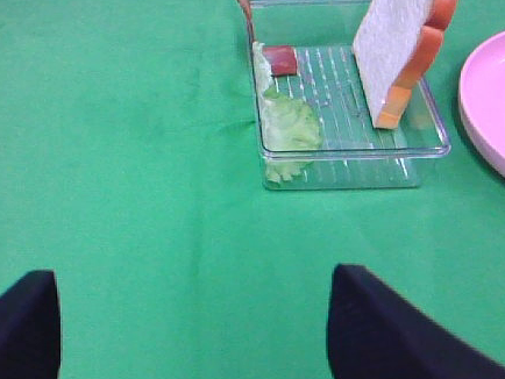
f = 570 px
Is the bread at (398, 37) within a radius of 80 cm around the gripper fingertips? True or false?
True.
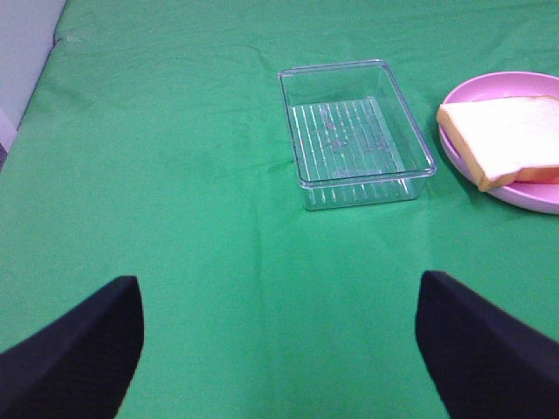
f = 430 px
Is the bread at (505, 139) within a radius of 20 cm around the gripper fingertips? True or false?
False.
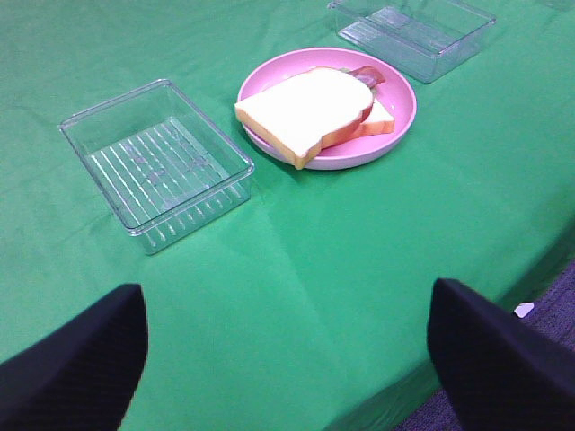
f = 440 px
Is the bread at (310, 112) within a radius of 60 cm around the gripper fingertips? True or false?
True.
